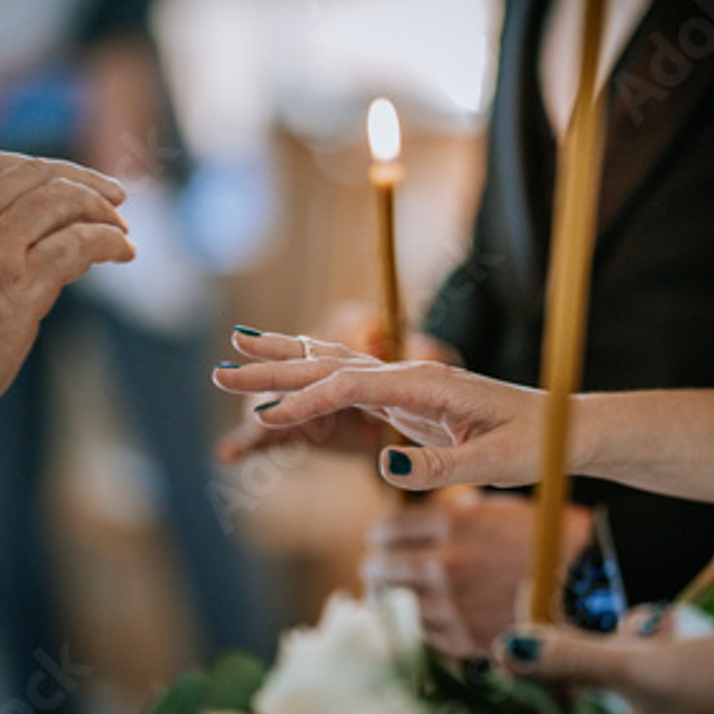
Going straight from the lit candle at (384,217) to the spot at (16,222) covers 21.6 cm.
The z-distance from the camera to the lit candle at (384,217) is 93.5 cm.
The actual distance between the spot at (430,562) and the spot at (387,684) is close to 58.3 cm.
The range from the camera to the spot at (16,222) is 88.8 cm.
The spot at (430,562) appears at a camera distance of 130.0 cm.
